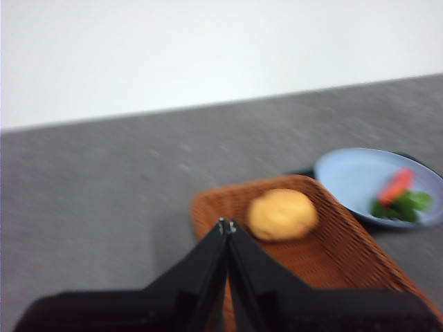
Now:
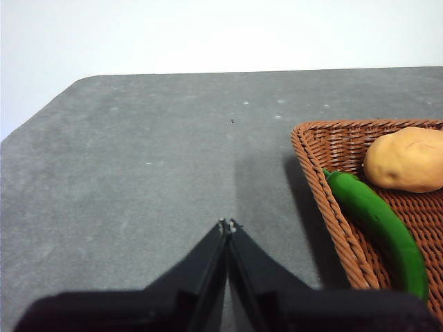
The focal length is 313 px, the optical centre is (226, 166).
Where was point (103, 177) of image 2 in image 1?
[29, 265]
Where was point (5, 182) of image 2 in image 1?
out of view
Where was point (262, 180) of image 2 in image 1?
[173, 240]
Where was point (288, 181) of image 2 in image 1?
[194, 238]
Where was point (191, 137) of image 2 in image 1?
[107, 202]
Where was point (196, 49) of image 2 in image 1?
[99, 97]
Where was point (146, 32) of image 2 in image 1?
[45, 87]
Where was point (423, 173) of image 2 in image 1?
[283, 228]
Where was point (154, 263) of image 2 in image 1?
out of view
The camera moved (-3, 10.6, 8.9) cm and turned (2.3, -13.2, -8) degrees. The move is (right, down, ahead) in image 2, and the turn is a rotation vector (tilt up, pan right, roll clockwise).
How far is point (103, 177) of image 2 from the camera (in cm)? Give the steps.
Match in image 1: (29, 265)
Lens distortion: small
With the camera's turn undone = (29, 265) rotated by (-2.3, 13.2, 8) degrees = (106, 246)
Disparity in y = 246 − 177 = 69 px
Pixels from centre = 246 − 166 = 80 px
Depth = (focal length × move down − pixels from centre × move ahead) ÷ disparity = (313 × 10.6 − 80 × 8.9) ÷ 69 = (3317.8 − 712) ÷ 69 = 2605.8 ÷ 69 = 37.8 cm
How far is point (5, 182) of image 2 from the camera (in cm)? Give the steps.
Match in image 1: out of view, so can't triangulate
Depth ≈ 37.7 cm
